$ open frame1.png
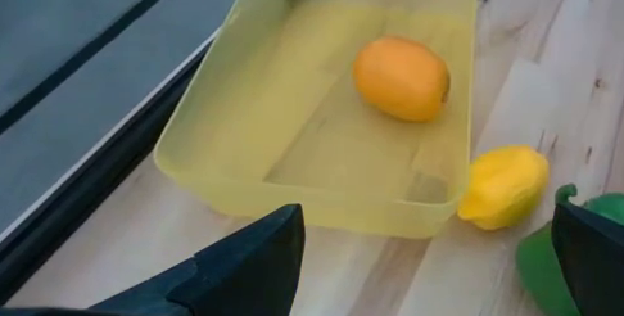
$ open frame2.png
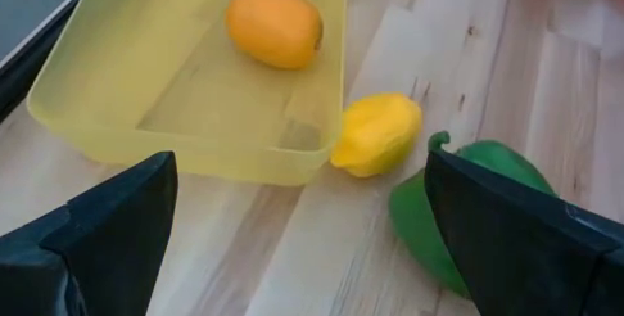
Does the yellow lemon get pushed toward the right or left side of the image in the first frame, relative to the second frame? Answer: right
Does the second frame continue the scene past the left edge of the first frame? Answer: no
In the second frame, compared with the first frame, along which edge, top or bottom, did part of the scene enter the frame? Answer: bottom
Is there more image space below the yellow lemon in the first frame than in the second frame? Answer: no
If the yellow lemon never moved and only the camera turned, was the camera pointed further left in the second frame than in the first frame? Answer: no
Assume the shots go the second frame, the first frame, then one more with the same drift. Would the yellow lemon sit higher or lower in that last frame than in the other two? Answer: lower
